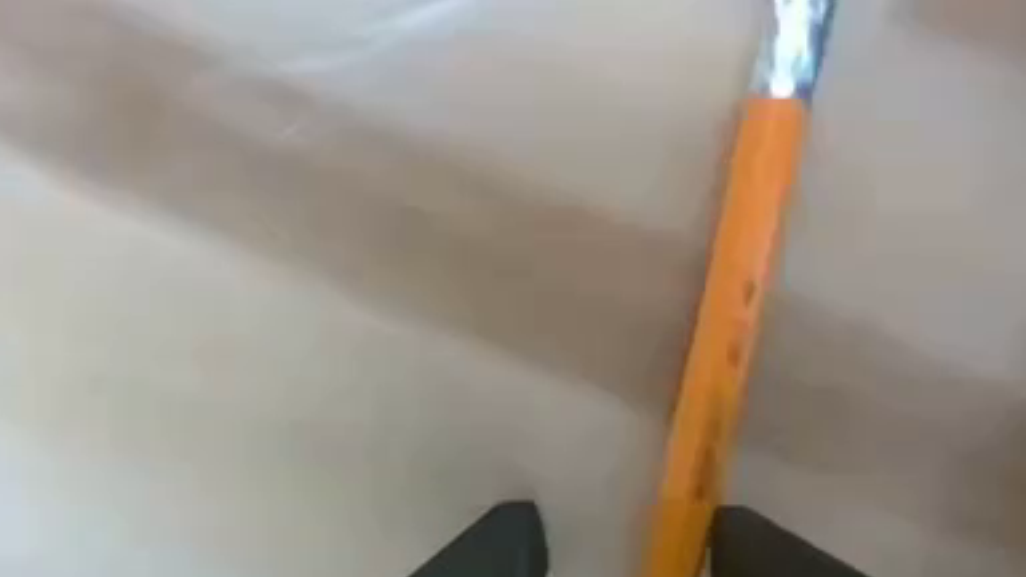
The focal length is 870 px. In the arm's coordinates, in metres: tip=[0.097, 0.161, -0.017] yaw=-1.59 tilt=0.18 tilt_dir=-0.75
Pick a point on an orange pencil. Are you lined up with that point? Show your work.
Orange pencil: pixel (728, 361)
Spot straight below the gripper: (615, 537)
Gap right in the picture: about 0.013 m
Gap up in the picture: about 0.023 m
Picture right, in the arm's axes = (cos(yaw), sin(yaw)) = (cos(-1.59), sin(-1.59)) = (-0.019, -1.000)
Picture up, in the arm's axes = (-sin(yaw), cos(yaw)) = (1.000, -0.019)
Move = gap right * picture right + gap up * picture up = 0.013 * (-0.019, -1.000) + 0.023 * (1.000, -0.019) = (0.023, -0.013) m
Target = tip + move = (0.097, 0.161) + (0.023, -0.013) = (0.120, 0.148) m
Length of the move = sqrt(0.023^2 + (-0.013)^2) = 0.026 m
Lined up (within 0.02 m)? 0.026 >= 0.02, so no
